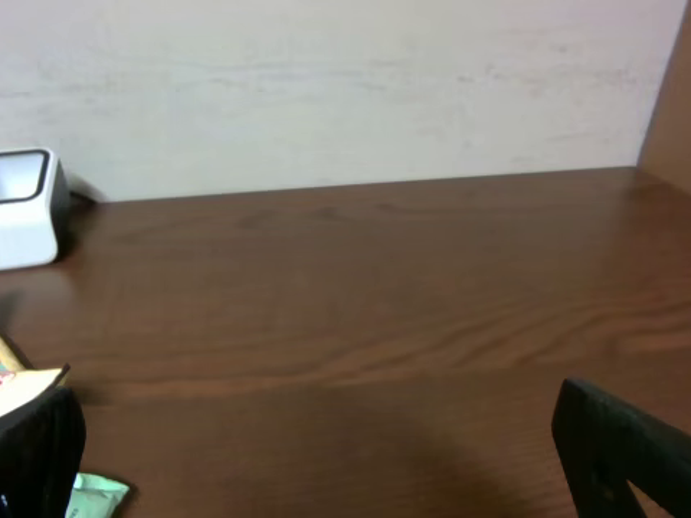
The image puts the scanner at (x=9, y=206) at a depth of 41.5 cm.
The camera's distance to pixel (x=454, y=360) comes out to 34.5 cm.
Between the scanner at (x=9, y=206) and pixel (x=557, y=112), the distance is 64.4 cm.
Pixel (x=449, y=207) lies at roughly 56.9 cm from the camera.
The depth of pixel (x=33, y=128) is 51.4 cm.
